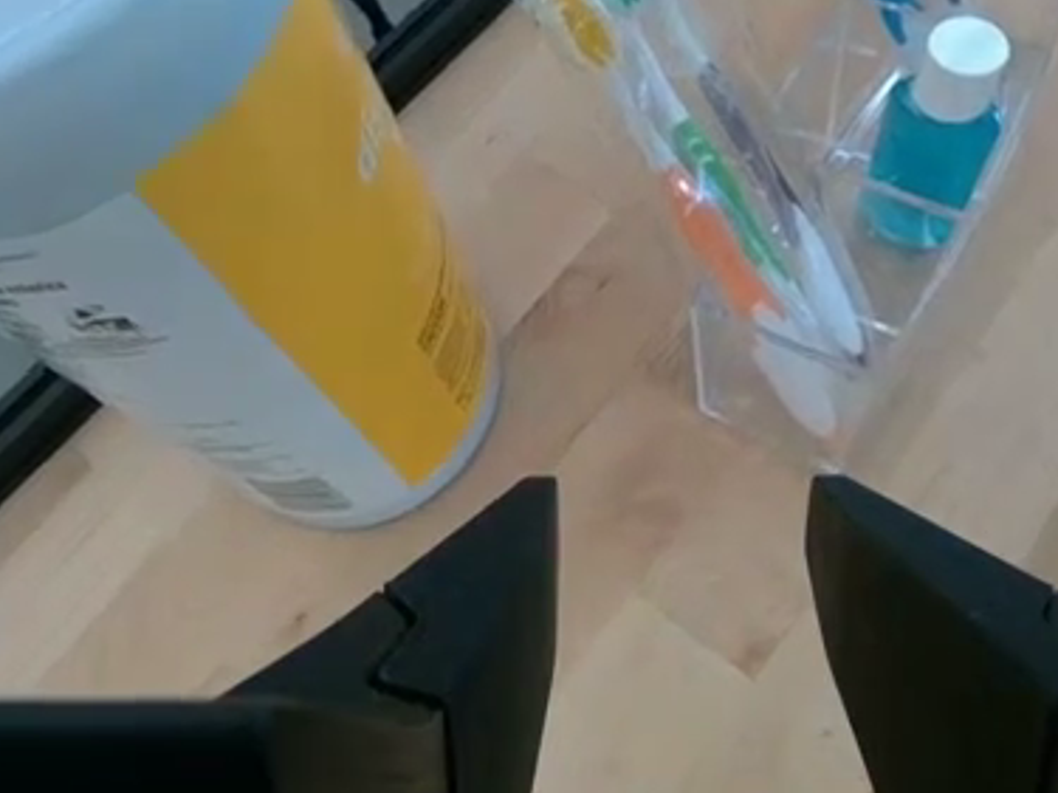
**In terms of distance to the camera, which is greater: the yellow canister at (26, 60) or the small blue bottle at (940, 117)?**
small blue bottle

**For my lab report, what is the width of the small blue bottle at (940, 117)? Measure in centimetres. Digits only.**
3.5

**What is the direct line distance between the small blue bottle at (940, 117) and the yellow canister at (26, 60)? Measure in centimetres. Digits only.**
22.9

